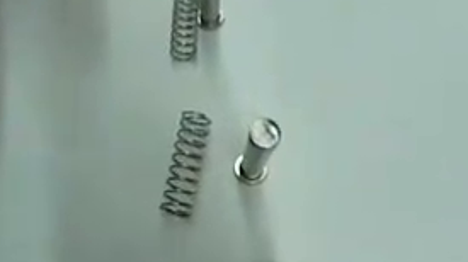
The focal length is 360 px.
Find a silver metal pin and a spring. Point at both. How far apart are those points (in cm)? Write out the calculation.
Silver metal pin: at (213, 16), depth: about 20.5 cm
Spring: at (194, 130), depth: about 18.7 cm
Gap in the image plane: about 6.6 cm
Depth gap = 20.5 - 18.7 = 1.8 cm
Total distance = sqrt(gap in the image plane^2 + depth gap^2) = sqrt(6.6^2 + 1.8^2) = 6.8 cm
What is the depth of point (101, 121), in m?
0.184
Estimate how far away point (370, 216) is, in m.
0.179
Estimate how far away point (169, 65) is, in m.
0.202
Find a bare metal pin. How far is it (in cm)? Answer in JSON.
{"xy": [254, 172], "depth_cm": 16.4}
